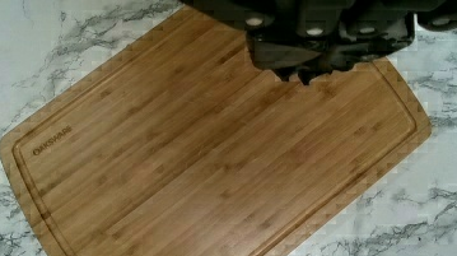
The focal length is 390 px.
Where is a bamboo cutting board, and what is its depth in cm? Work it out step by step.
Position in the image: (204, 166)
Endpoints: (134, 42), (287, 254)
Size in pixels = sqrt((287 - 134)**2 + (254 - 42)**2) = 261 px
Physical size ~ 29.4 cm
Depth = focal length * physical size / size in pixels = 390 * 29.4 / 261 = 43.9 cm
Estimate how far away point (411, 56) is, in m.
0.461
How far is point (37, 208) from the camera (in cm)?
42.4
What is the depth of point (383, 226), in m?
0.414
